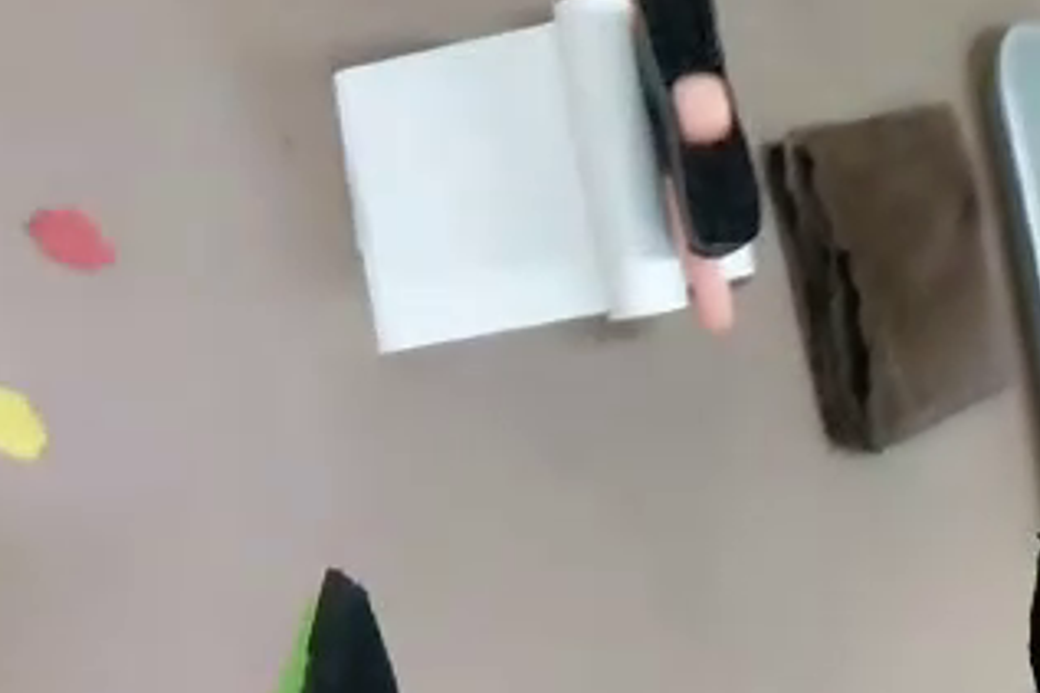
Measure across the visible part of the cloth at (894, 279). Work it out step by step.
True span ≈ 16.4 cm
Edges: (859, 124), (928, 428)
Apparent span = √((928 - 859)² + (428 - 124)²) = 312 px
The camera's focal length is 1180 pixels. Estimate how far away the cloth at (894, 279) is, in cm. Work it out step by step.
Depth = focal length · true span / apparent span = 1180 · 16.4 / 312 = 62.0 cm
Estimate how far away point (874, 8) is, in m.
0.646
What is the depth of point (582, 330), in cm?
47.4
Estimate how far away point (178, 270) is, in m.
0.362
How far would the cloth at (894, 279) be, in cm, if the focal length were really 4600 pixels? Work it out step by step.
Depth = focal length · true span / apparent span = 4600 · 16.4 / 312 = 241.8 cm
